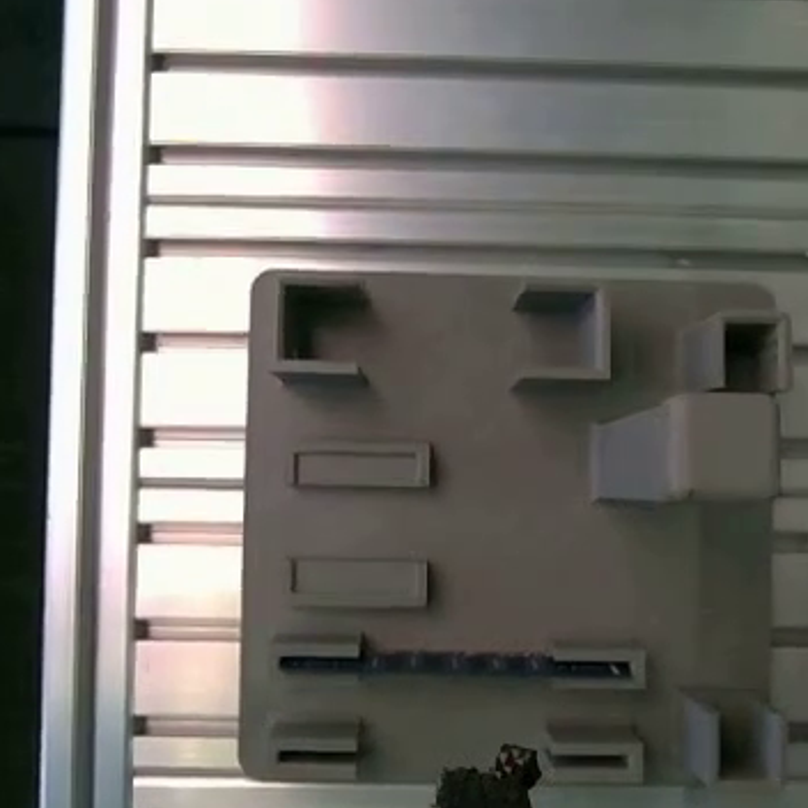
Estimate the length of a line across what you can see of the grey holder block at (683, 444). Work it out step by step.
True size ≈ 2.7 cm
Edges: (682, 396), (686, 499)
Size in pixels = √((686 - 682)² + (499 - 396)²) = 103 px
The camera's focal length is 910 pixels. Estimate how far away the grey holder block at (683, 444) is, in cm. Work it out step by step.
Depth = focal length · true size / size in pixels = 910 · 2.7 / 103 = 23.9 cm
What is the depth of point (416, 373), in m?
0.37
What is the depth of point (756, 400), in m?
0.24
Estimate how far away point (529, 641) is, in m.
0.37
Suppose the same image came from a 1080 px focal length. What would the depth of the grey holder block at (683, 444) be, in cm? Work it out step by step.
Depth = focal length · true size / size in pixels = 1080 · 2.7 / 103 = 28.3 cm
